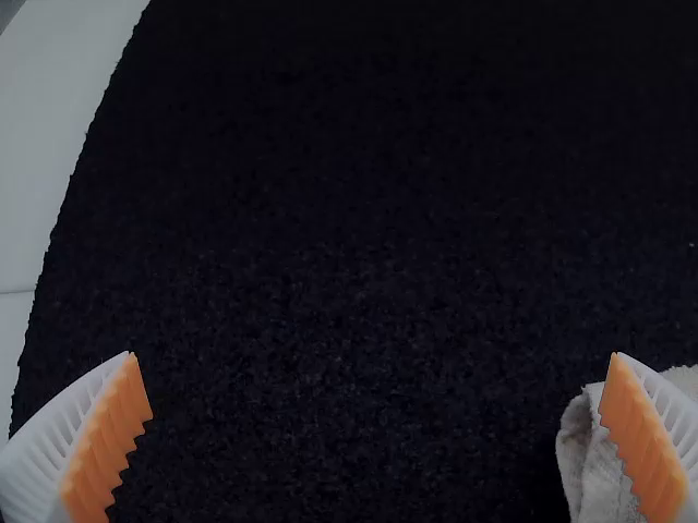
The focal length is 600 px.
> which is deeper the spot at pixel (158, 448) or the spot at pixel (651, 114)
spot at pixel (651, 114)
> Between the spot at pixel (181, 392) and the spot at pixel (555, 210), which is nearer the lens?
spot at pixel (181, 392)
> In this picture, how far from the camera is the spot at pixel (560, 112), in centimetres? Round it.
30
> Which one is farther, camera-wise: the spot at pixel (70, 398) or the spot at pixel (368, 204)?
spot at pixel (368, 204)
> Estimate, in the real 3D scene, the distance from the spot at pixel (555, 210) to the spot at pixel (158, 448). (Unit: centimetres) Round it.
20
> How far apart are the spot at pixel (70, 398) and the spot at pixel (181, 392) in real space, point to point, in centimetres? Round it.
13
